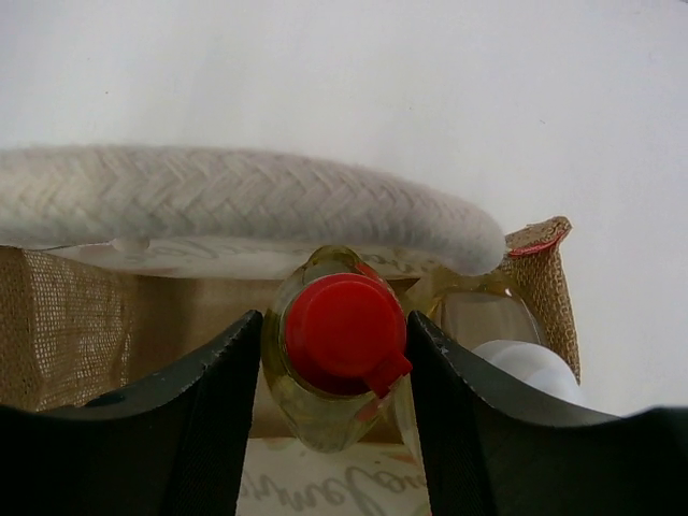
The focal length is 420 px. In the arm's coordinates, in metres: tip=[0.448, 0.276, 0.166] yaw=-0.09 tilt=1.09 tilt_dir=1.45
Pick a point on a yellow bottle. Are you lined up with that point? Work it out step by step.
Yellow bottle: at (333, 341)
Going straight down, the gripper lands at: (333, 318)
Offset right in the picture ~ -0.002 m
Offset up in the picture ~ -0.009 m
Picture right, in the arm's axes = (cos(yaw), sin(yaw)) = (cos(-0.09), sin(-0.09)) = (0.996, -0.090)
Picture up, in the arm's axes = (-sin(yaw), cos(yaw)) = (0.090, 0.996)
Move = offset right * picture right + offset up * picture up = -0.002 * (0.996, -0.090) + (-0.009) * (0.090, 0.996) = (-0.003, -0.009) m
Goal = tip + move = (0.448, 0.276) + (-0.003, -0.009) = (0.445, 0.267) m
Length of the move = sqrt((-0.003)**2 + (-0.009)**2) = 0.009 m
Lined up (within 0.02 m)? 0.009 < 0.02, so yes
